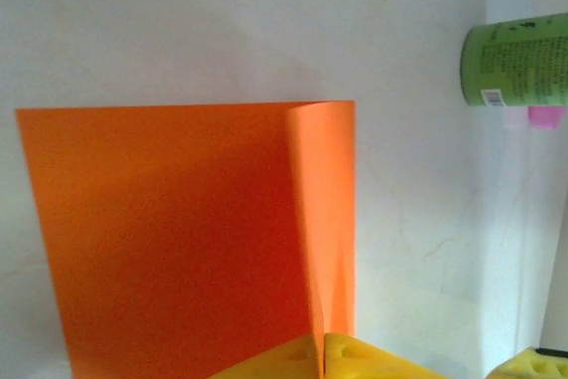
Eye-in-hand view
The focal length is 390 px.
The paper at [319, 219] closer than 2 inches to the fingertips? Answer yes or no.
No.

